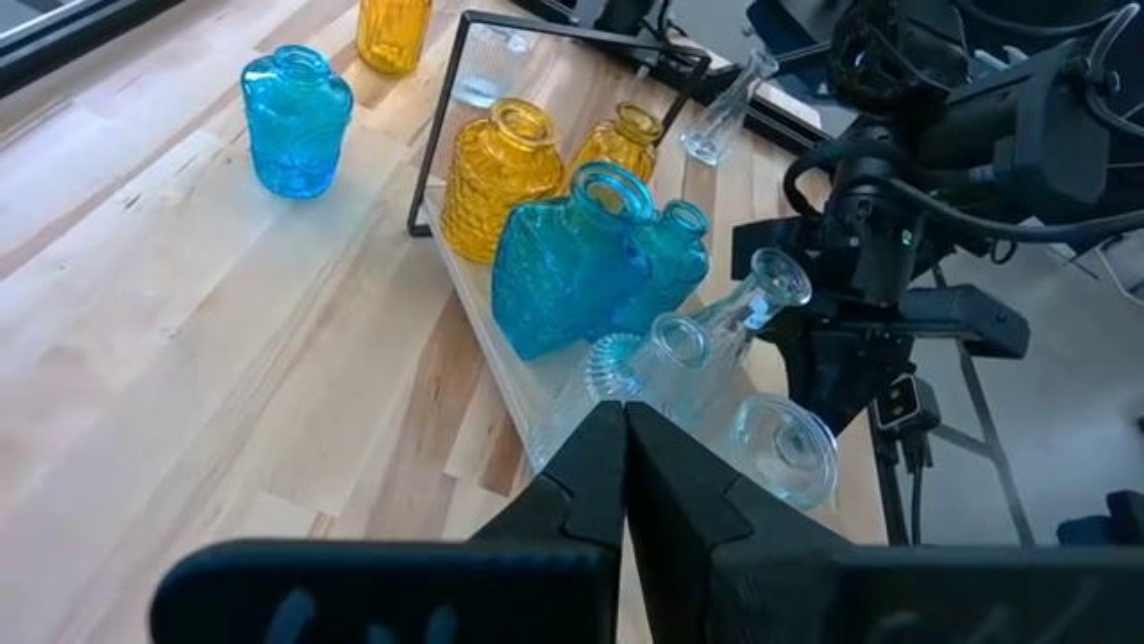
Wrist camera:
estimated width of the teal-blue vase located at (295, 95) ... 6.6 cm
